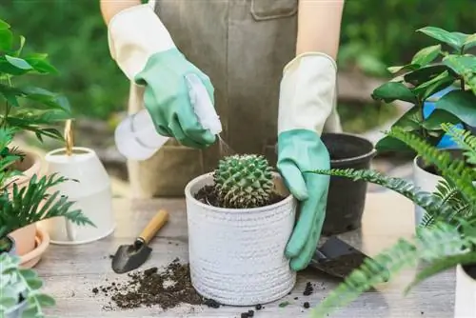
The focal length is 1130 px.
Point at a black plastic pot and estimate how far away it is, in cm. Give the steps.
Pixel: (346, 187)
Endpoints: (341, 232), (350, 134)
Span in the image = sqrt((350 - 341)^2 + (232 - 134)^2) = 98 px
True span ≈ 14.0 cm
Depth = focal length * true span / span in the image = 1130 * 14.0 / 98 = 161.4 cm
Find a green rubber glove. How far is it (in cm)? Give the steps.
Pixel: (306, 146)
Endpoints: (300, 269), (309, 52)
Span in the image = sqrt((309 - 300)^2 + (269 - 52)^2) = 217 px
True span ≈ 29.0 cm
Depth = focal length * true span / span in the image = 1130 * 29.0 / 217 = 151.0 cm
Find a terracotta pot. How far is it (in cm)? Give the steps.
Pixel: (21, 182)
Endpoints: (22, 255), (27, 151)
Span in the image = sqrt((27 - 22)^2 + (255 - 151)^2) = 104 px
True span ≈ 13.9 cm
Depth = focal length * true span / span in the image = 1130 * 13.9 / 104 = 151.0 cm
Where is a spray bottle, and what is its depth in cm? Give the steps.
Pixel: (146, 133)
Endpoints: (117, 148), (210, 101)
Span in the image = sqrt((210 - 117)^2 + (148 - 101)^2) = 104 px
True span ≈ 15.1 cm
Depth = focal length * true span / span in the image = 1130 * 15.1 / 104 = 164.1 cm
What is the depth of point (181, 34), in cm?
172.3
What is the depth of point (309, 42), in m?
1.562
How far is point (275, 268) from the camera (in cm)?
141.6
